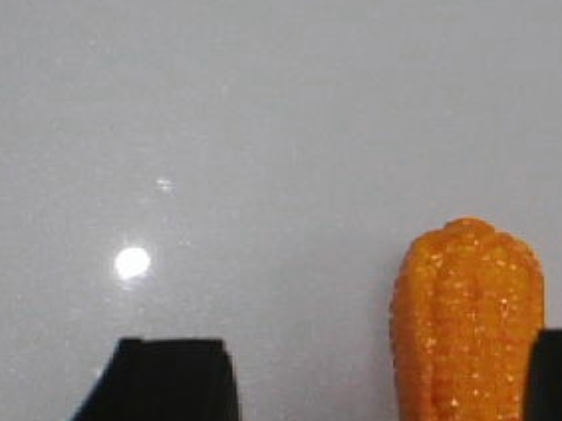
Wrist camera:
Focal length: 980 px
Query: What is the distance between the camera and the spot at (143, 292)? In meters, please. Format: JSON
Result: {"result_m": 0.334}
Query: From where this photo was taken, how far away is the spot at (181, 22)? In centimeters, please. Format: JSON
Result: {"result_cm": 40.0}
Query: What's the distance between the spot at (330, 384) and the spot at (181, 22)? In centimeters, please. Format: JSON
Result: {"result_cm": 16.7}
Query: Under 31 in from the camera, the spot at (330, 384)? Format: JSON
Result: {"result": true}
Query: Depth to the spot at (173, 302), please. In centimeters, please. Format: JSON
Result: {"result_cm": 33.1}
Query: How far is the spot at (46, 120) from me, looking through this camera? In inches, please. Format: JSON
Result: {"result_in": 14.8}
